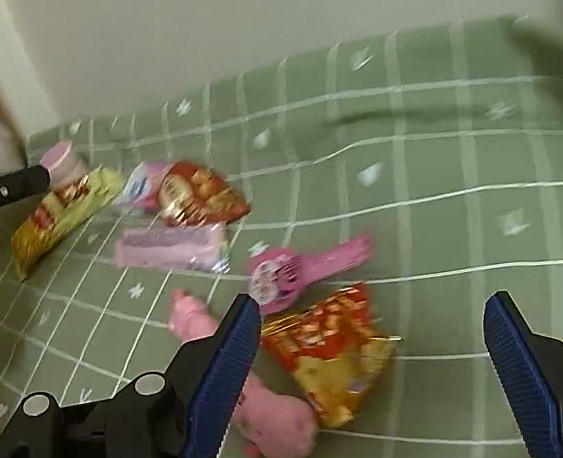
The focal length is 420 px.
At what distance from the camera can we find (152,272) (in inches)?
13.65

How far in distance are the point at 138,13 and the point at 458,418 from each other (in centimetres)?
41.1

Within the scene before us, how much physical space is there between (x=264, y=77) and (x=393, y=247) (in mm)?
182

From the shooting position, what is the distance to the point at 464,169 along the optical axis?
24.3 cm

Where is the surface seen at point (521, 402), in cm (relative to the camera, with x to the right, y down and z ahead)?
(4.9, 3.9, 7.4)

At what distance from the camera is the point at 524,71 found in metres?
0.235

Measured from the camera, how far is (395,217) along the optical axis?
265 mm

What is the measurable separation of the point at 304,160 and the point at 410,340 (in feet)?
0.544

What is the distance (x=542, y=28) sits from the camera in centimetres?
20.2

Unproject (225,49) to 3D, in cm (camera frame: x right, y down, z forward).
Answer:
(-5.5, -15.7, 34.7)

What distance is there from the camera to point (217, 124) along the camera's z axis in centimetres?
37.9

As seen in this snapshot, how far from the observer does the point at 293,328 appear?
24.1 centimetres

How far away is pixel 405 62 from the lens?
0.869 feet

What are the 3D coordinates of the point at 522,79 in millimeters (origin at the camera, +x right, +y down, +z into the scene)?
(162, -103, 238)

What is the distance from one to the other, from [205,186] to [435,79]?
0.681 feet

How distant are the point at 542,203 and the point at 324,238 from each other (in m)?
0.153

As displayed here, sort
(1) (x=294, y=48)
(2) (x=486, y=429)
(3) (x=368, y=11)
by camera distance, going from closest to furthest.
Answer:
(2) (x=486, y=429) < (3) (x=368, y=11) < (1) (x=294, y=48)

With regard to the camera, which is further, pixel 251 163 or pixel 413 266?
pixel 251 163

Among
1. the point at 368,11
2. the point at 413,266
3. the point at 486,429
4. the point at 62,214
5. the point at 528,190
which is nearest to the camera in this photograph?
the point at 486,429

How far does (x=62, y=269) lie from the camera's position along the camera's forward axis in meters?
0.390

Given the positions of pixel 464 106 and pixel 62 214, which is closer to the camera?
pixel 464 106

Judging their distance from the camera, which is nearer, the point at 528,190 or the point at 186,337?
the point at 528,190

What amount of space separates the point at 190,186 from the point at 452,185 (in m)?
0.218
